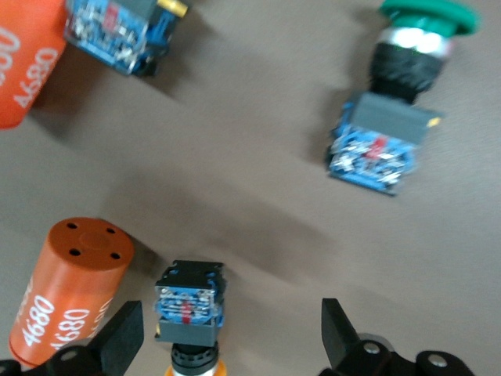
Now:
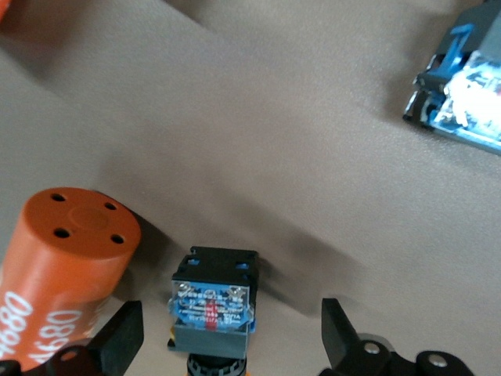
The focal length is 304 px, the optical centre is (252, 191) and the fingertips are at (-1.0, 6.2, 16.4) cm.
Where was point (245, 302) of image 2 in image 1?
[211, 302]
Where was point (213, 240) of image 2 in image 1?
[190, 255]
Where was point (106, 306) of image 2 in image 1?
[108, 307]
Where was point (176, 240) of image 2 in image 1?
[162, 254]
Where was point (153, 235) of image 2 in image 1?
[144, 250]
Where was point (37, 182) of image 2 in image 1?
[57, 214]
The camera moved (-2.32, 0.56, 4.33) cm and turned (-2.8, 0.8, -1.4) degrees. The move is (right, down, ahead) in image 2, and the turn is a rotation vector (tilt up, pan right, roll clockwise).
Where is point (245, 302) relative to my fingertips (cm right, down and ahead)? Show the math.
In image 1: (211, 302)
Lens distortion: small
Corrected for the turn = (211, 302) rotated by (2.8, -0.8, 1.4) degrees = (205, 285)
Parallax in x = 205 - 245 = -40 px
Pixels from centre = 205 - 252 = -47 px
Depth = (focal length * move right - pixels from centre * move ahead) / parallax = (304 * (-2.32) - (-47) * 4.33) / (-40) = (-705.28 - (-203.51)) / (-40) = -501.77 / (-40) = 12.5 cm
Right of the camera = (x - centre x) * depth / focal length = (245 - 252) * 12.5 / 304 = -0.3 cm
Down from the camera = (y - centre y) * depth / focal length = (302 - 191) * 12.5 / 304 = 4.6 cm
Offset = (right, down, depth) - fingertips = (-0.3, 4.6, 12.5) - (-1.0, 6.2, 16.4) = (0.7, -1.6, -3.9) cm
Would the fingertips close on that exact spot? no
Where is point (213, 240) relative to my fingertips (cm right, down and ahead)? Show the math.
In image 1: (190, 255)
Lens distortion: small
Corrected for the turn = (190, 255) rotated by (2.8, -0.8, 1.4) degrees = (185, 238)
Parallax in x = 185 - 213 = -28 px
Pixels from centre = 185 - 252 = -67 px
Depth = (focal length * move right - pixels from centre * move ahead) / parallax = (304 * (-2.32) - (-67) * 4.33) / (-28) = (-705.28 - (-290.11)) / (-28) = -415.17 / (-28) = 14.8 cm
Right of the camera = (x - centre x) * depth / focal length = (213 - 252) * 14.8 / 304 = -1.9 cm
Down from the camera = (y - centre y) * depth / focal length = (240 - 191) * 14.8 / 304 = 2.4 cm
Offset = (right, down, depth) - fingertips = (-1.9, 2.4, 14.8) - (-1.0, 6.2, 16.4) = (-0.9, -3.8, -1.6) cm
Would the fingertips close on that exact spot? no
